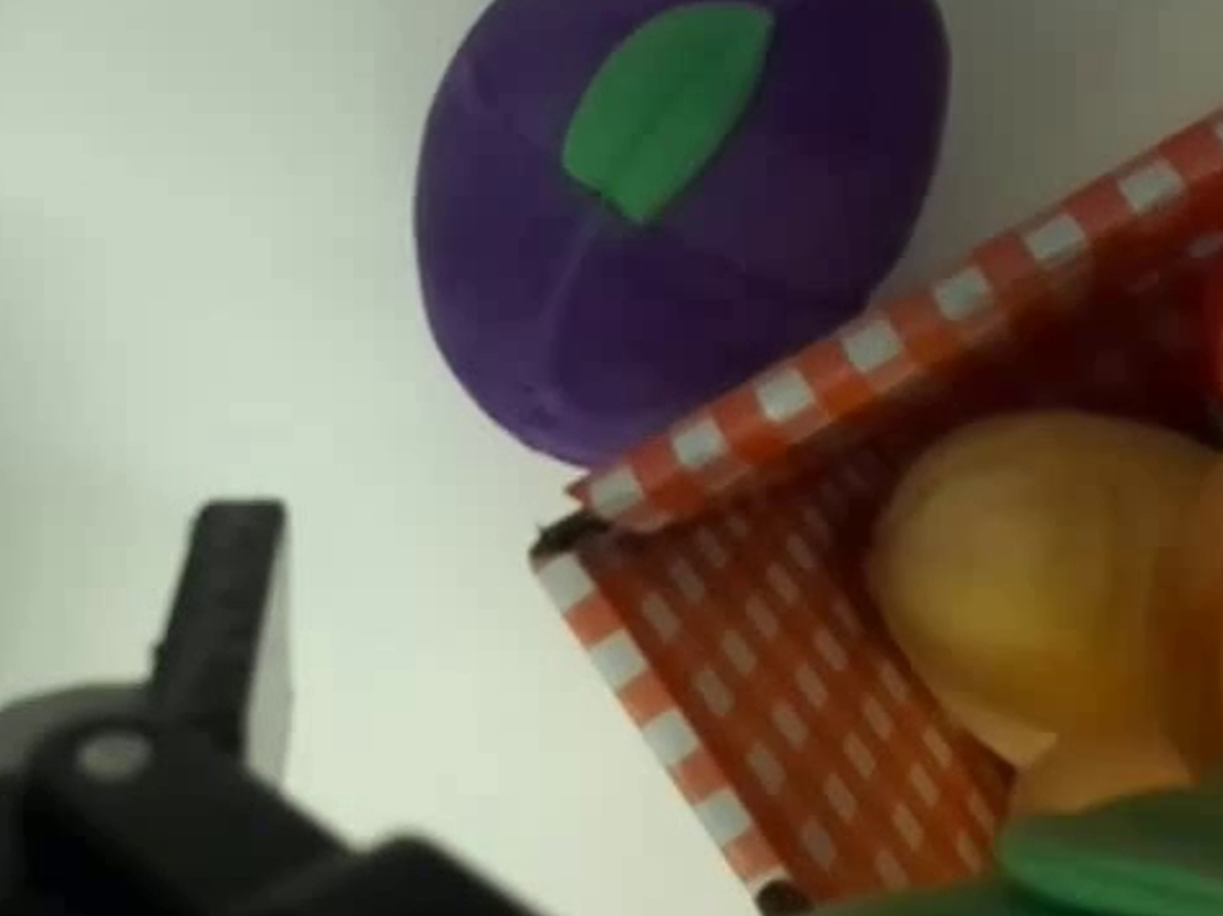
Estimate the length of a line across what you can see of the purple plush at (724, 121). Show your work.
Real span ~ 7.7 cm
Edge pixels: (423, 295), (933, 1)
Apparent span = sqrt((933 - 423)**2 + (295 - 1)**2) = 589 px
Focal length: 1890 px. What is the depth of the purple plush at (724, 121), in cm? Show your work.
Distance from the camera = focal length * real span / apparent span = 1890 * 7.7 / 589 = 24.7 cm
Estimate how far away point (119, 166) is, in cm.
31.7
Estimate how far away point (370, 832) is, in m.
0.329
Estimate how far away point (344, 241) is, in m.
0.311
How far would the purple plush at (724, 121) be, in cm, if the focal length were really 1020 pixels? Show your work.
Distance from the camera = focal length * real span / apparent span = 1020 * 7.7 / 589 = 13.3 cm
